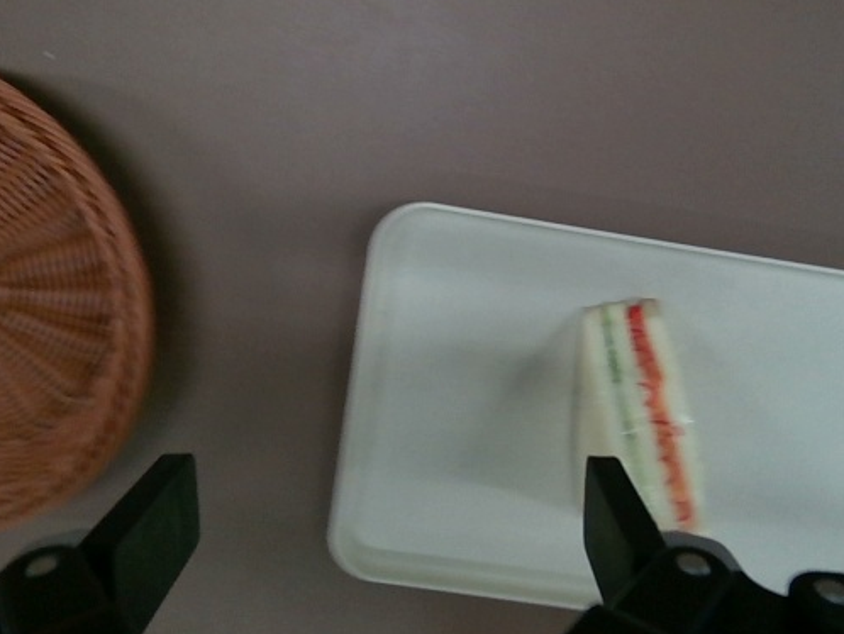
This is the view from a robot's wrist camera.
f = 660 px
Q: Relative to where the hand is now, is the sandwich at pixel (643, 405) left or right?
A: The side of the gripper that the sandwich at pixel (643, 405) is on is the right.
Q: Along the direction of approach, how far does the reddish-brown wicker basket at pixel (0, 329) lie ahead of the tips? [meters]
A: The fingertips would draw even with the reddish-brown wicker basket at pixel (0, 329) after a forward move of 0.245 meters.
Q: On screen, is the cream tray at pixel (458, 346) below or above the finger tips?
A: In the picture, the cream tray at pixel (458, 346) is above the finger tips.
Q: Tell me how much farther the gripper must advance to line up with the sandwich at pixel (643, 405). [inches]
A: Looking down the gripper's axis, the fingertips are behind the sandwich at pixel (643, 405) by 8.3 inches.
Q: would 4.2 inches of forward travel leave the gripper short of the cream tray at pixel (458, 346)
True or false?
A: true
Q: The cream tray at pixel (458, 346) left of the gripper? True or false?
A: false
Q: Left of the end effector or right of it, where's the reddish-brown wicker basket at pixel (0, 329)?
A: The lateral correction needed for the reddish-brown wicker basket at pixel (0, 329) is to the left.
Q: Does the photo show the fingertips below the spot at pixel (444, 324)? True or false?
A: True.
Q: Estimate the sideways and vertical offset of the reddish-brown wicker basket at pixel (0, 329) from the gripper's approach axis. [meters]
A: The sideways and vertical offset from the gripper's axis to the reddish-brown wicker basket at pixel (0, 329) is 0.265 meters left and 0.037 meters down.
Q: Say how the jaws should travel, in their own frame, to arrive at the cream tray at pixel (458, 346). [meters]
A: In the end effector's own frame, reaching the cream tray at pixel (458, 346) takes a move of 0.022 meters right, 0.051 meters down and 0.257 meters forward.
